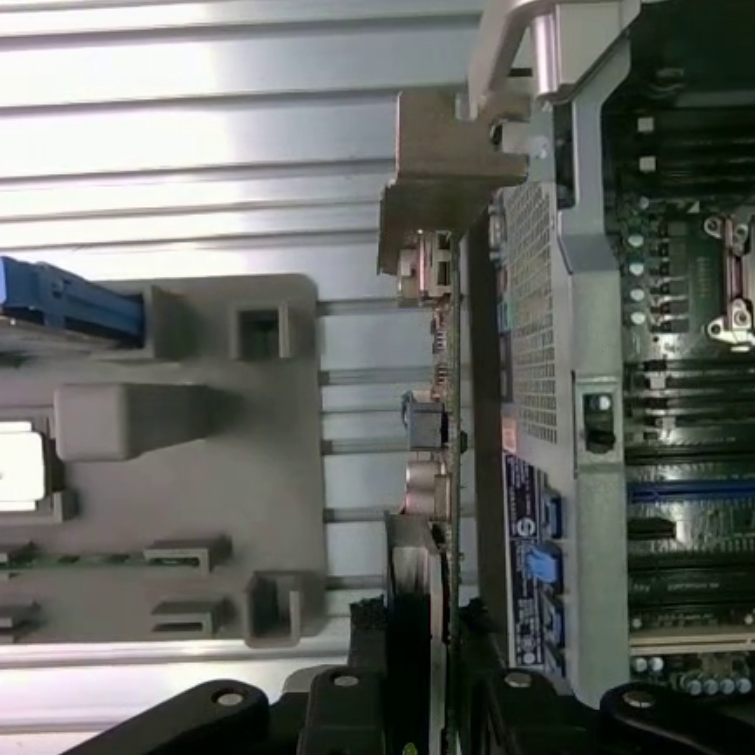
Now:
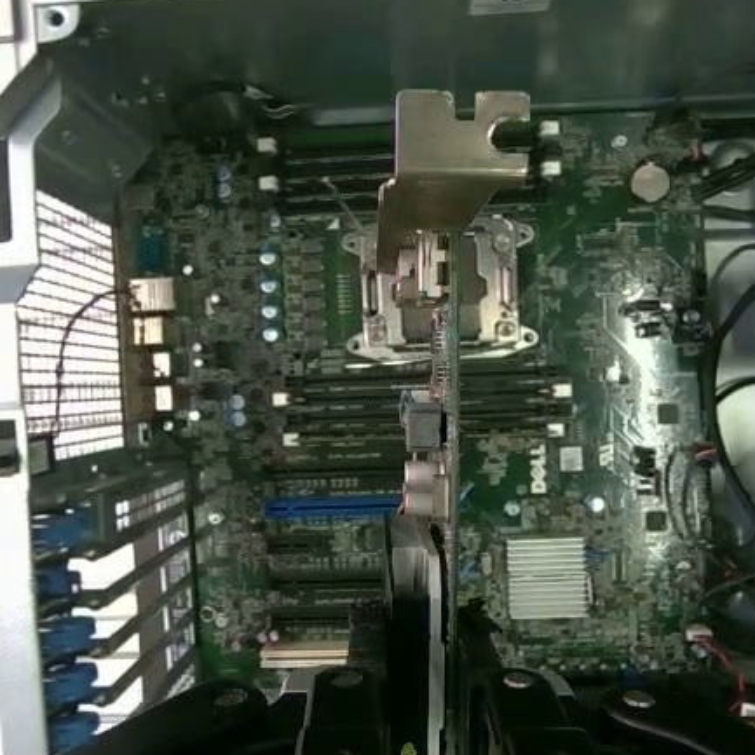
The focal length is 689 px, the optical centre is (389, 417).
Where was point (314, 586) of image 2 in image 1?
[666, 572]
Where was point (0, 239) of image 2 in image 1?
[561, 205]
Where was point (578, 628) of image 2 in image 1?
out of view
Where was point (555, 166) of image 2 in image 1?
out of view
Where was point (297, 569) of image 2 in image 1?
[650, 555]
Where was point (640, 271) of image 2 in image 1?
out of view
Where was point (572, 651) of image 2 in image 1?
out of view
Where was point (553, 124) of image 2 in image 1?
out of view
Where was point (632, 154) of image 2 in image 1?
out of view
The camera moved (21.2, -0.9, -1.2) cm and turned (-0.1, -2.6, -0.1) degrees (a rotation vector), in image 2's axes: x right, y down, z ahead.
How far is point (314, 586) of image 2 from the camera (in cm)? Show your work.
Match in image 1: (666, 572)
Lens distortion: small
Without the rotation = (666, 572) rotated by (0.1, 2.6, 0.1) degrees = (703, 574)
Disparity in x = 703 − 314 = 389 px
Pixels from centre = 703 − 389 = 314 px
Depth = (focal length × move right − pixels from centre × move ahead) / disparity = (689 × 21.2 − 314 × (-1.2)) / 389 = (14606.8 − (-376.8)) / 389 = 14983.6 / 389 = 38.5 cm
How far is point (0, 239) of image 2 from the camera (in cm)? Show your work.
Match in image 1: (561, 205)
Lens distortion: small
Without the rotation = (561, 205) rotated by (0.1, 2.6, 0.1) degrees = (595, 201)
Disparity in x = 595 − 0 = 595 px
Pixels from centre = 595 − 389 = 206 px
Depth = (focal length × move right − pixels from centre × move ahead) / disparity = (689 × 21.2 − 206 × (-1.2)) / 595 = (14606.8 − (-247.2)) / 595 = 14854 / 595 = 25.0 cm
